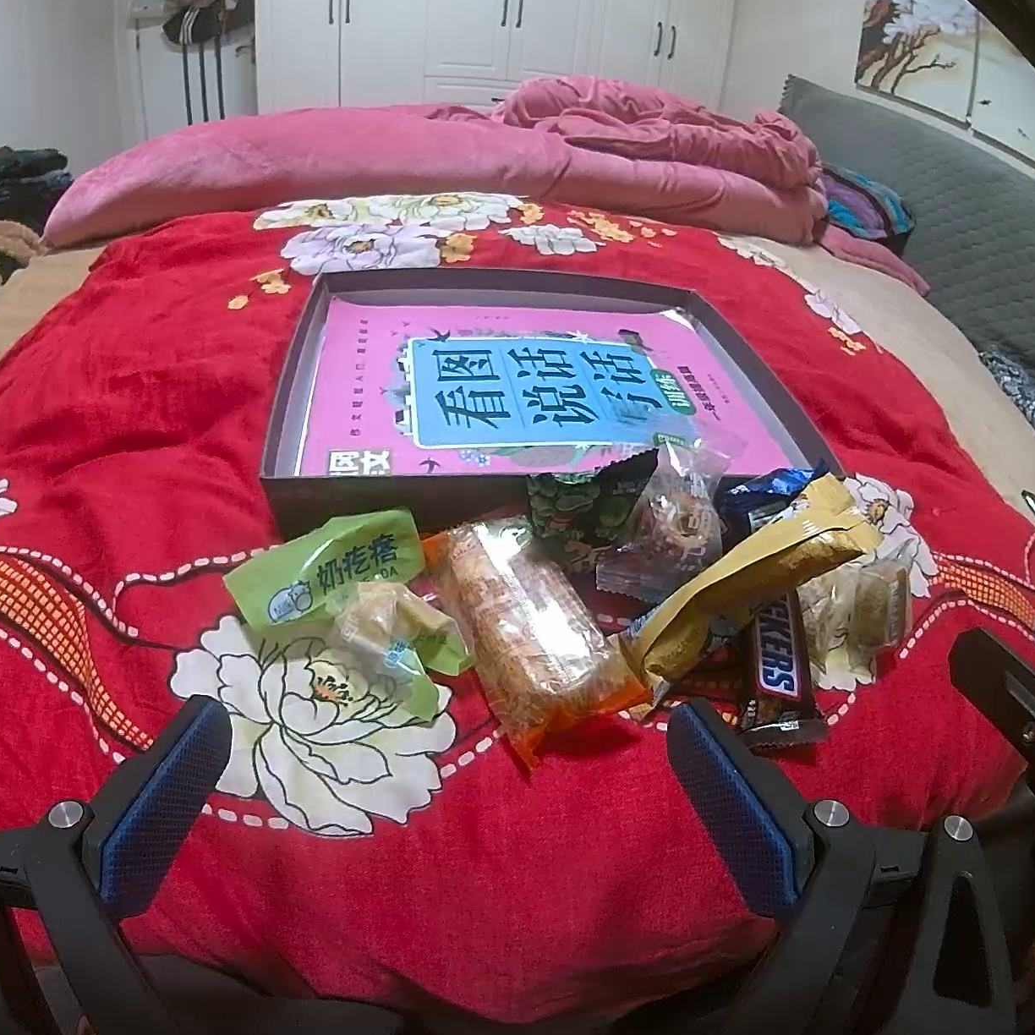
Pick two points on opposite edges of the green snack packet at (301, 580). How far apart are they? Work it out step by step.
Real size ≈ 7.6 cm
Endpoints: (239, 609), (415, 528)
Apparent size = √((415 − 239)² + (609 − 528)²) = 194 px
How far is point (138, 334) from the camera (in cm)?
32.4
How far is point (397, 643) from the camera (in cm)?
17.5
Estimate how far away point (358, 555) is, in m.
0.201
